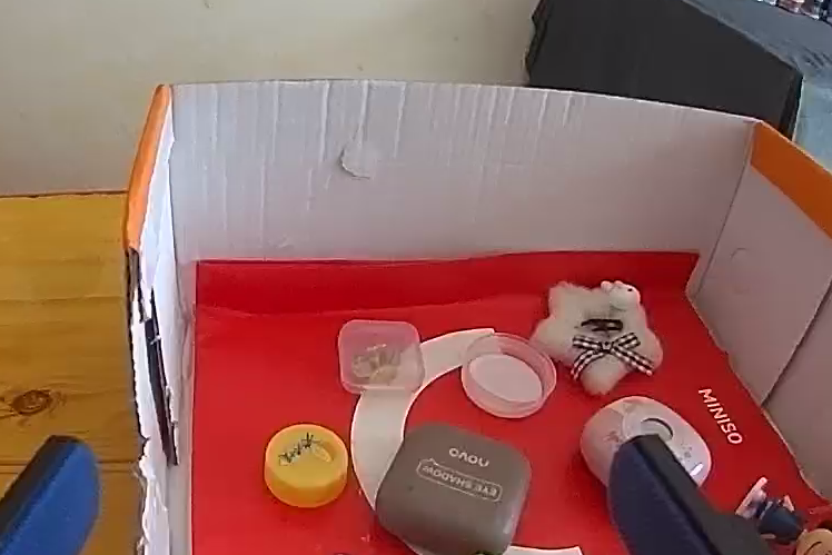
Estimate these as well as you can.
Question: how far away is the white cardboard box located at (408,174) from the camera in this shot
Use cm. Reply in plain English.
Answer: Its depth is about 28.4 cm.

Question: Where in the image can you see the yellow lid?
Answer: (308,465)

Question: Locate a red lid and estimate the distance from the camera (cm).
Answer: I can't see the red lid here.

